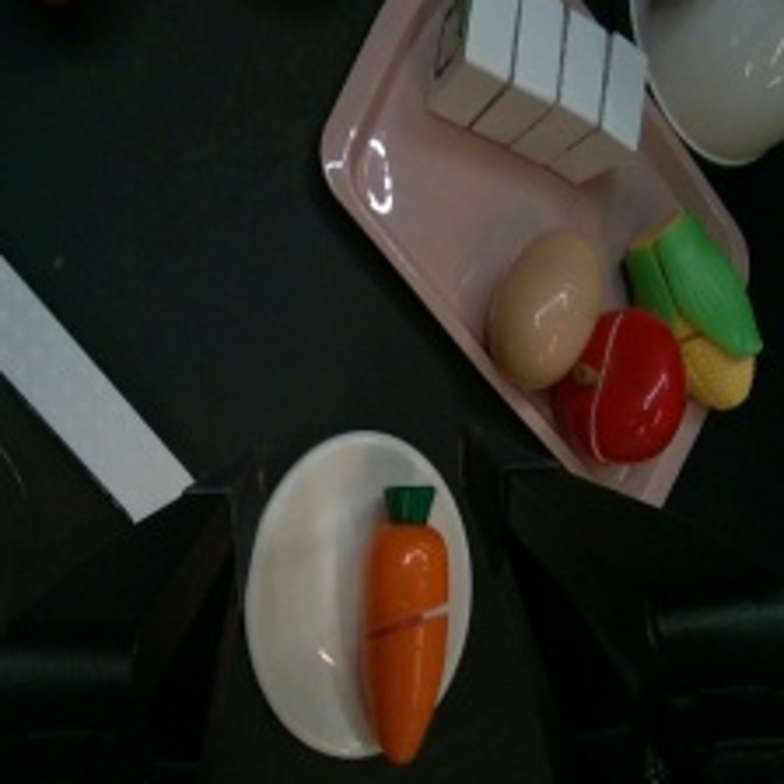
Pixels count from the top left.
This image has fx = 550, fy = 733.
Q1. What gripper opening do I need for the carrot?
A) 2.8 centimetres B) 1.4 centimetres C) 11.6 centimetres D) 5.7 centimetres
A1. A

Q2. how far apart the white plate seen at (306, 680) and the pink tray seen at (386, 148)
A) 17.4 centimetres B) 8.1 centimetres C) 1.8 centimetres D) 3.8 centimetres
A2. A

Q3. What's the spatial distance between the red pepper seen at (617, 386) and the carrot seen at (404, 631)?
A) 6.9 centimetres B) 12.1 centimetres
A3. B

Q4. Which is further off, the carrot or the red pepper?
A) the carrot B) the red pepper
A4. B

